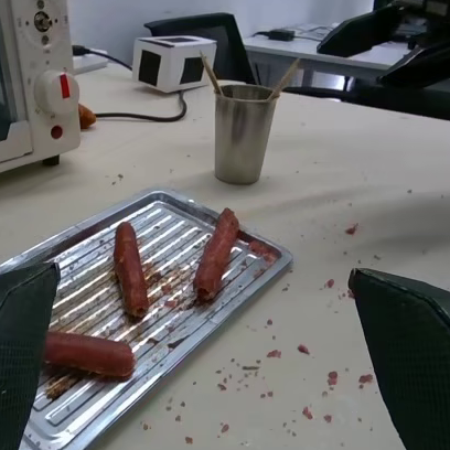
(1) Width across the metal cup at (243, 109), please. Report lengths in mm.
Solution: 54mm.
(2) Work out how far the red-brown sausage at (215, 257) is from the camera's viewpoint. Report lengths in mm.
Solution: 300mm.
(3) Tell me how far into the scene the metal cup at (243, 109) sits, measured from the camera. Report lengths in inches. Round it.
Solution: 16in.
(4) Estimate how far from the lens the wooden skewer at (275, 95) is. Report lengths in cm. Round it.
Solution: 41cm.
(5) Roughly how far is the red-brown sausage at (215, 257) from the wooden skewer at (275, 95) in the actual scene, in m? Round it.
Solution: 0.20m.
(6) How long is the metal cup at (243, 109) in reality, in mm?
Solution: 98mm.
